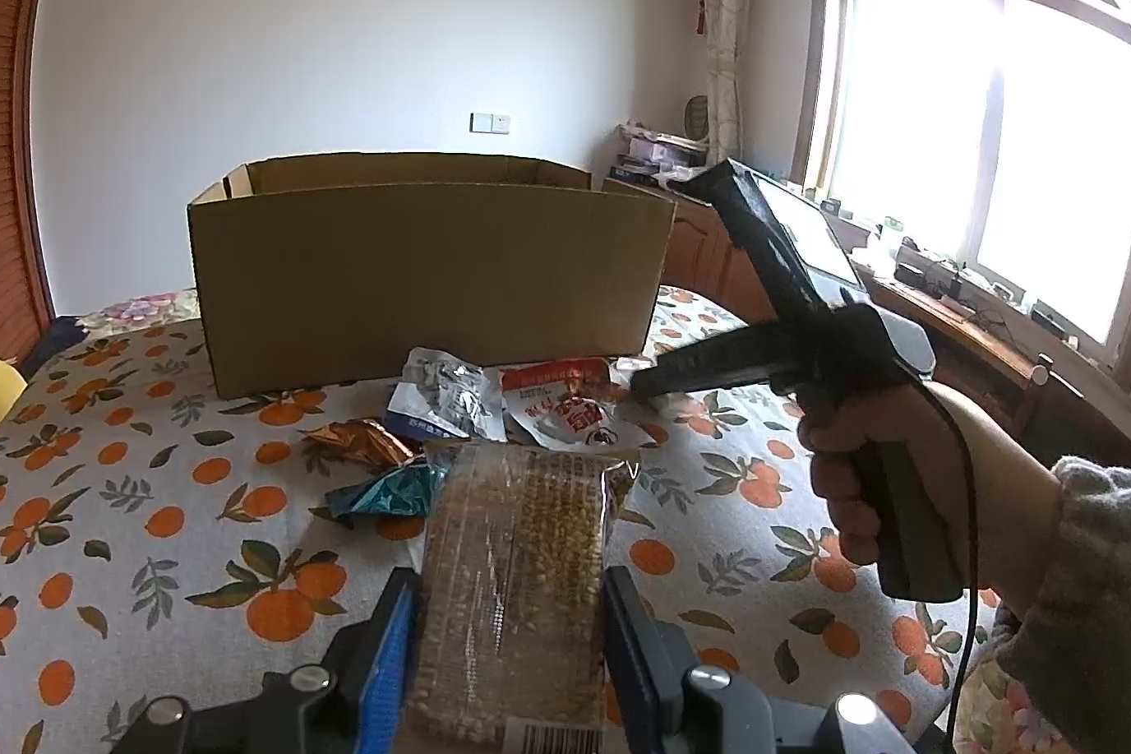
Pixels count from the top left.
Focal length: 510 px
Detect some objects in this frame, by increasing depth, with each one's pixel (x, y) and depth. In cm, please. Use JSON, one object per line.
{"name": "teal foil wrapper", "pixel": [411, 489], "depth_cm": 20.7}
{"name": "brown foil wrapper", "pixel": [366, 441], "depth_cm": 23.6}
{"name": "brown cardboard box", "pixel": [318, 269], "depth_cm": 25.0}
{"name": "red white snack packet", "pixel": [569, 404], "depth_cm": 28.6}

